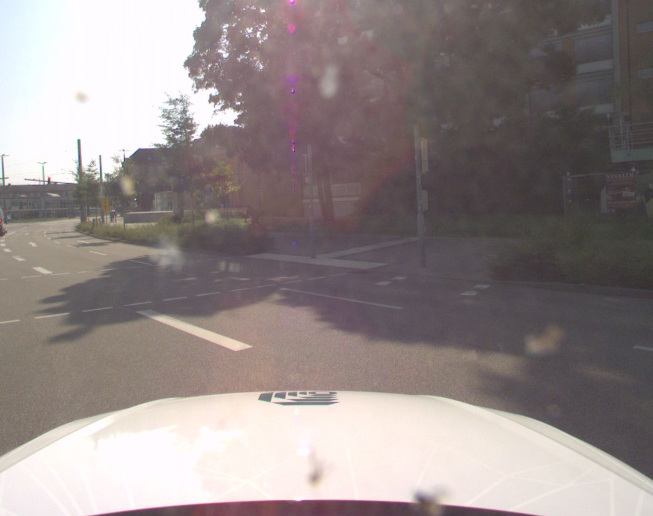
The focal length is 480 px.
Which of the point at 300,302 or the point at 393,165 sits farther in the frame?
the point at 393,165

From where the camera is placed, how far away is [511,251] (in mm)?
9879

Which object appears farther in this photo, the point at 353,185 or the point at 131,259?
the point at 353,185

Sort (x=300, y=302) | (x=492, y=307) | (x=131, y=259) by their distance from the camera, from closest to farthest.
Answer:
(x=492, y=307), (x=300, y=302), (x=131, y=259)

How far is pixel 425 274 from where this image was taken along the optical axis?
36.3 ft

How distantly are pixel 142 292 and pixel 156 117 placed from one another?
559 inches

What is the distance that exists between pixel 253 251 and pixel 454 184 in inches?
714

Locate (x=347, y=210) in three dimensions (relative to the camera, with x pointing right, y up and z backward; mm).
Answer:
(1596, 3920, -39245)

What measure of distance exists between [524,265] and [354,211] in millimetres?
27465

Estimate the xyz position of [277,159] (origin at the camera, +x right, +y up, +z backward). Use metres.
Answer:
(-2.86, 5.59, -26.90)

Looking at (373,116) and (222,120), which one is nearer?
(373,116)

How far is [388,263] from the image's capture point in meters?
13.0

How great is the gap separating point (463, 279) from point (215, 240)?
1070cm

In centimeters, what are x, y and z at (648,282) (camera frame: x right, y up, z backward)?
(523, -35, -835)

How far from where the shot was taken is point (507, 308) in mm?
7420

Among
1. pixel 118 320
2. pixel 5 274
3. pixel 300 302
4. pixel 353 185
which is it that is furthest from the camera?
pixel 353 185

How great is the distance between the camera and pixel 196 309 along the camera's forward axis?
7.62m

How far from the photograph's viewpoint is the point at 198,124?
20.5 m

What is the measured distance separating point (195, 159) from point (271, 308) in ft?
50.7

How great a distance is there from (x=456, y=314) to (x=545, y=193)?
21.7 metres

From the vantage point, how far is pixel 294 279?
10949 millimetres

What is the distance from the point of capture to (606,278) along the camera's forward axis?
339 inches

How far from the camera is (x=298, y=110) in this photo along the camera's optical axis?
19.5 metres
